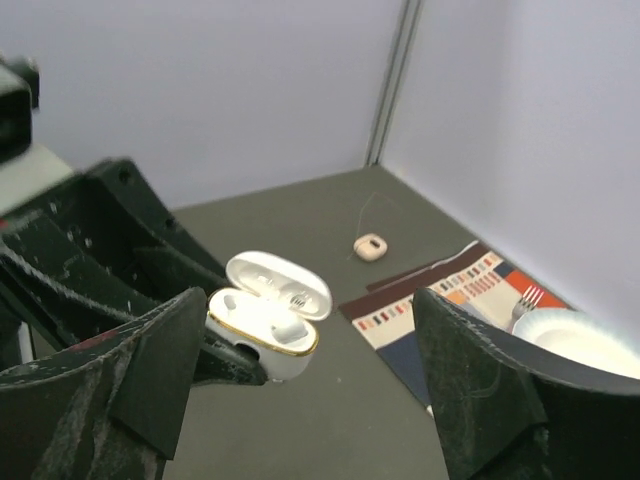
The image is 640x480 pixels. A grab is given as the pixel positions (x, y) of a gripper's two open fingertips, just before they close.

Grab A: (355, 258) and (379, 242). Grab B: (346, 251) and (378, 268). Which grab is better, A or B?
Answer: A

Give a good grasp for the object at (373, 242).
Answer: [[348, 245], [390, 257]]

